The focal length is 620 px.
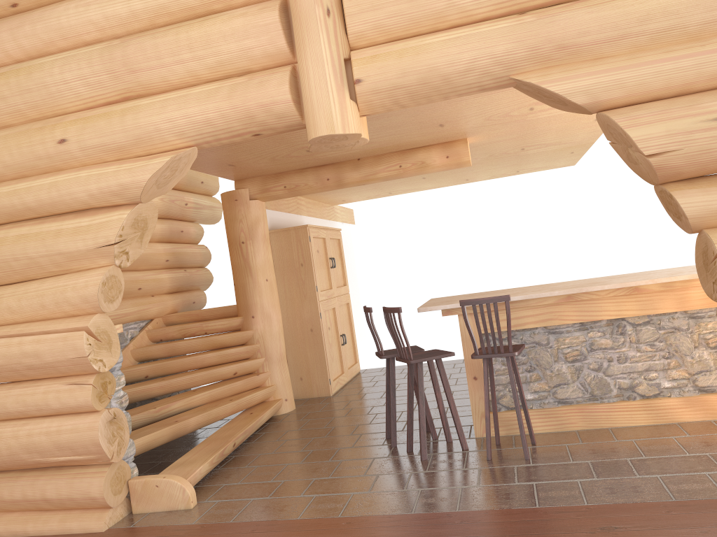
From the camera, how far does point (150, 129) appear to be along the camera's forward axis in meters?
4.51

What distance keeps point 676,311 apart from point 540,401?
4.58 feet

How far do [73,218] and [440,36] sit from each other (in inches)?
121

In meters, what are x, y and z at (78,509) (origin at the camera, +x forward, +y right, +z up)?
(4.82, -2.17, -1.87)

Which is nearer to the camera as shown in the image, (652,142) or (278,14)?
(652,142)

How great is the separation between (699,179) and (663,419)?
2.43 m

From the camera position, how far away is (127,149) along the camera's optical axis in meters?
4.63

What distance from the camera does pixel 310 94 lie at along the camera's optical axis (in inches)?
163

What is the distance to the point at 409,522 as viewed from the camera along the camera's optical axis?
13.3 feet

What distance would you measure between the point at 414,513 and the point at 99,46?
405 cm

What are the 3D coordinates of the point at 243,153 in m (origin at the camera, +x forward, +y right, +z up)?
(6.41, -1.19, 1.19)

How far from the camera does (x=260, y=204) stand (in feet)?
26.3

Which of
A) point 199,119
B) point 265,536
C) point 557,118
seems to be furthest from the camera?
point 557,118

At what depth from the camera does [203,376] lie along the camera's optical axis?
7245 millimetres

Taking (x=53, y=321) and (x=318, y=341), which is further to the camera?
(x=318, y=341)

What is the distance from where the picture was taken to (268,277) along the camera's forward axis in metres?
8.04

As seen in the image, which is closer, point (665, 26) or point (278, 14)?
point (665, 26)

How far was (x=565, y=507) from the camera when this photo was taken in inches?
155

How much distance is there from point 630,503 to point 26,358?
4.39 m

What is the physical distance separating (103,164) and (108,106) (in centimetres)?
44

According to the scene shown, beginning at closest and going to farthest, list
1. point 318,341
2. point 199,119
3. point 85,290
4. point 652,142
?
point 652,142
point 199,119
point 85,290
point 318,341

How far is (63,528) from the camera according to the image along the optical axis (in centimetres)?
472

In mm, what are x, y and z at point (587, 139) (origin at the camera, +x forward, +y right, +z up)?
(8660, 3198, 1802)
